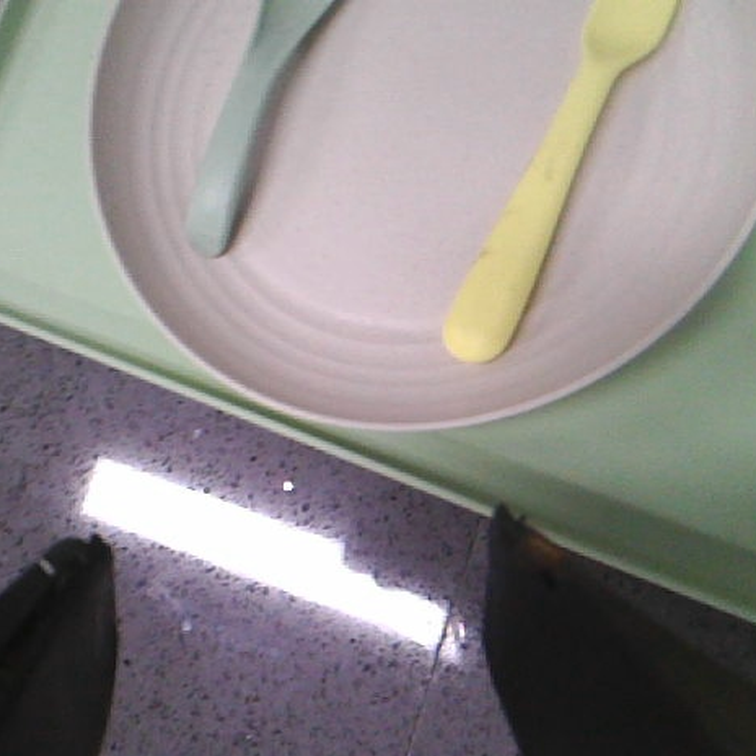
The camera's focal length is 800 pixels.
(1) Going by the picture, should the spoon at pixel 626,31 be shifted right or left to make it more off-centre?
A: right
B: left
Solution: A: right
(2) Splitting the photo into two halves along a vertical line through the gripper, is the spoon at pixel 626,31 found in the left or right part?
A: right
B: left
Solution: A: right
